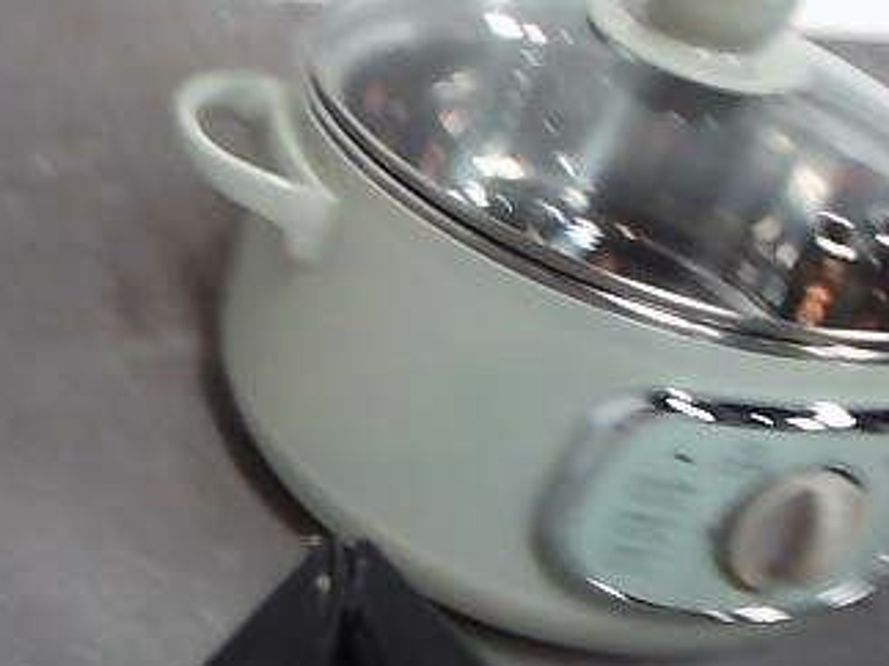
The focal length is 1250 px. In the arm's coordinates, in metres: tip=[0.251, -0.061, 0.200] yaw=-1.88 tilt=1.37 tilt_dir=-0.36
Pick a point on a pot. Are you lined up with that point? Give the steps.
Pot: pixel (598, 416)
Spot straight below the gripper: below the picture
Error right in the picture ~ 0.086 m
Error up in the picture ~ 0.163 m
Picture right, in the arm's axes = (cos(yaw), sin(yaw)) = (cos(-1.88), sin(-1.88)) = (-0.304, -0.953)
Picture up, in the arm's axes = (-sin(yaw), cos(yaw)) = (0.953, -0.304)
Move = error right * picture right + error up * picture up = 0.086 * (-0.304, -0.953) + 0.163 * (0.953, -0.304) = (0.129, -0.132) m
Goal = tip + move = (0.251, -0.061) + (0.129, -0.132) = (0.380, -0.193) m
Length of the move = sqrt(0.129**2 + (-0.132)**2) = 0.185 m
Lined up (within 0.02 m)? 0.185 >= 0.02, so no
